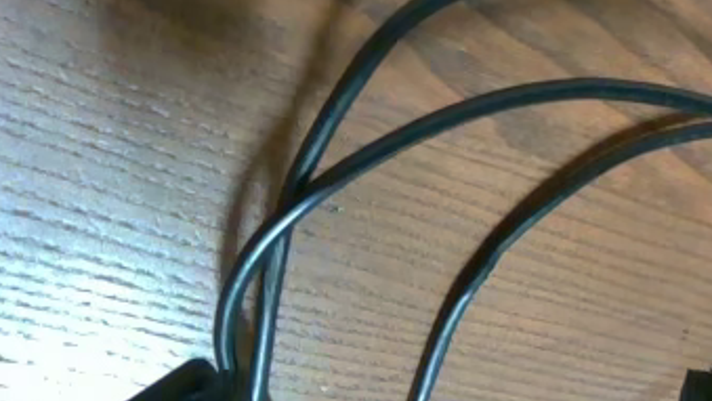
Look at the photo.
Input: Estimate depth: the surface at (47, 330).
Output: Approximately 6.0 in
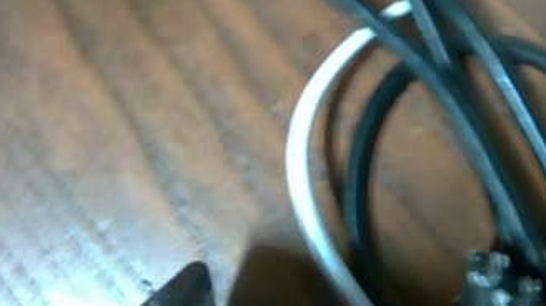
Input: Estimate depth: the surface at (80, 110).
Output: Approximately 4.7 in
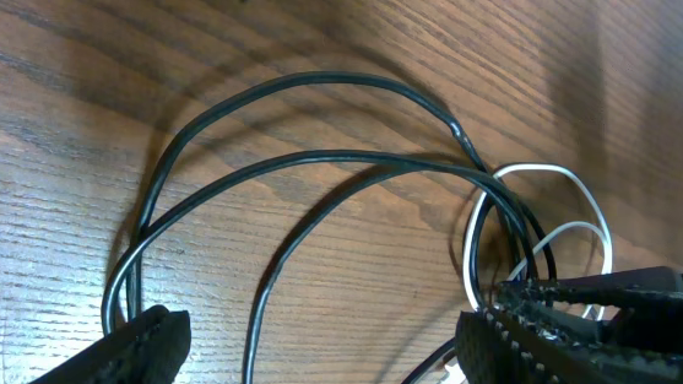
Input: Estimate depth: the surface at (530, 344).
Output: Approximately 2.9 in
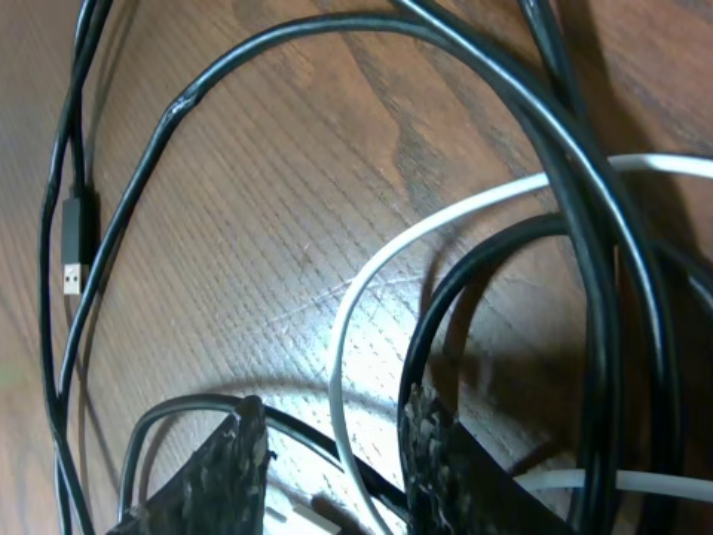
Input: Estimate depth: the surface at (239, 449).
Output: Approximately 2.9 in
